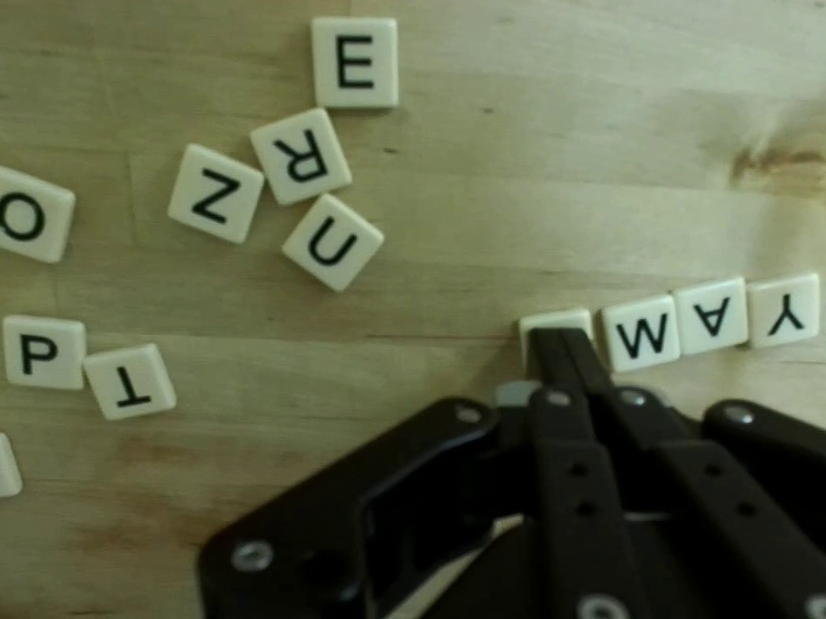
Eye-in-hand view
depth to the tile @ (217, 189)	0.151 meters
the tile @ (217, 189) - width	0.019 meters
